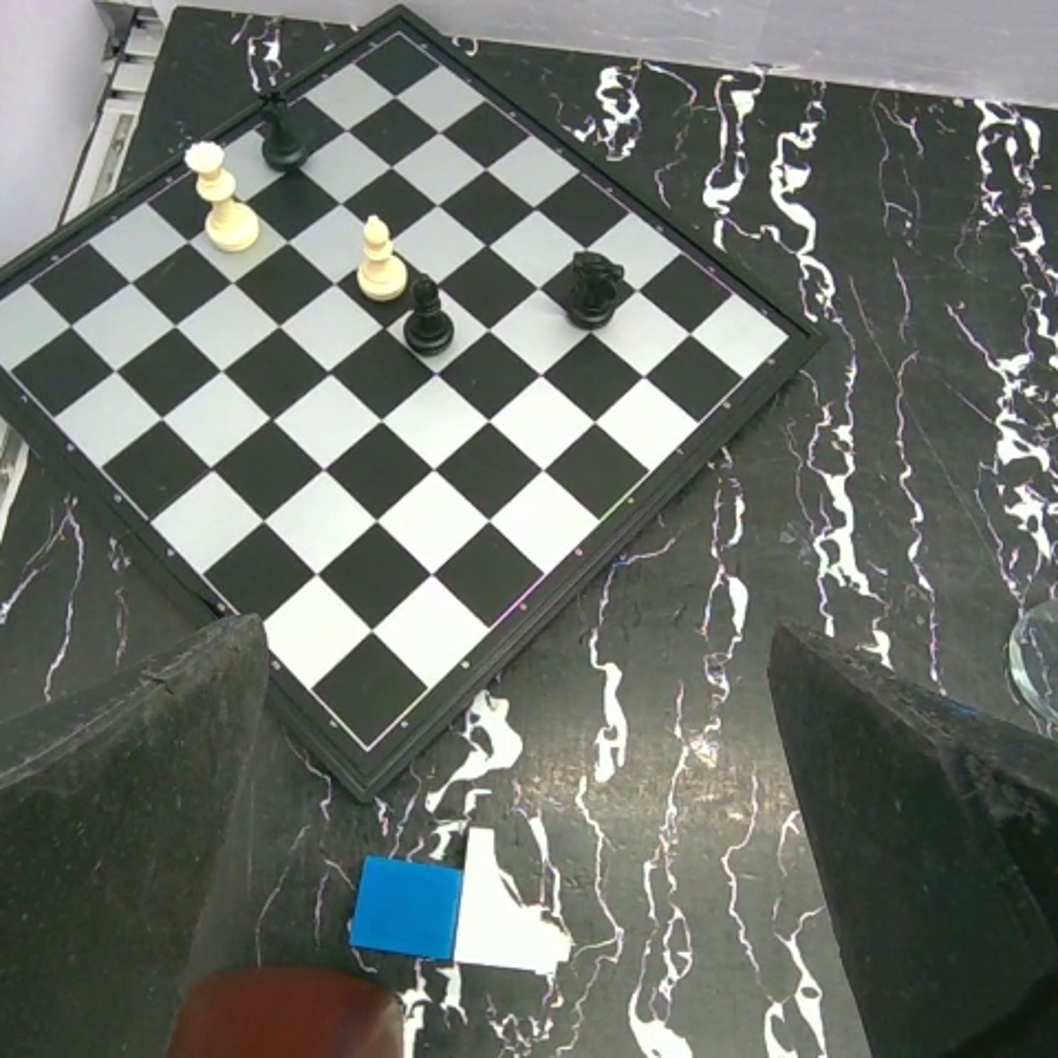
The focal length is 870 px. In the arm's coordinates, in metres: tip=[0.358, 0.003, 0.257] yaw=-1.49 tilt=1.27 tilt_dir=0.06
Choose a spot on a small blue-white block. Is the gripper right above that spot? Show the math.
Small blue-white block: pixel (408, 902)
Going straight down, the gripper lands at: (487, 792)
Offset right in the picture ≈ -0.030 m
Offset up in the picture ≈ -0.044 m
Picture right, in the arm's axes = (cos(yaw), sin(yaw)) = (cos(-1.49), sin(-1.49)) = (0.081, -0.997)
Picture up, in the arm's axes = (-sin(yaw), cos(yaw)) = (0.997, 0.081)
Move = offset right × picture right + offset up × picture up = -0.030 × (0.081, -0.997) + (-0.044) × (0.997, 0.081) = (-0.046, 0.026) m
Goal = tip + move = (0.358, 0.003) + (-0.046, 0.026) = (0.312, 0.029) m
Distance to move = √((-0.046)² + 0.026²) = 0.053 m
Lined up (within 0.02 m)? 0.053 ≥ 0.02, so no
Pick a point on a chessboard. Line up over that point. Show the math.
Chessboard: pixel (320, 479)
Going straight down, the gripper lands at: (487, 792)
Offset right in the picture ≈ -0.079 m
Offset up in the picture ≈ 0.134 m
Picture right, in the arm's axes = (cos(yaw), sin(yaw)) = (cos(-1.49), sin(-1.49)) = (0.081, -0.997)
Picture up, in the arm's axes = (-sin(yaw), cos(yaw)) = (0.997, 0.081)
Move = offset right × picture right + offset up × picture up = -0.079 × (0.081, -0.997) + 0.134 × (0.997, 0.081) = (0.127, 0.090) m
Goal = tip + move = (0.358, 0.003) + (0.127, 0.090) = (0.485, 0.093) m
Distance to move = √(0.127² + 0.090²) = 0.156 m
Lined up already (within 0.02 m)? 0.156 ≥ 0.02, so no
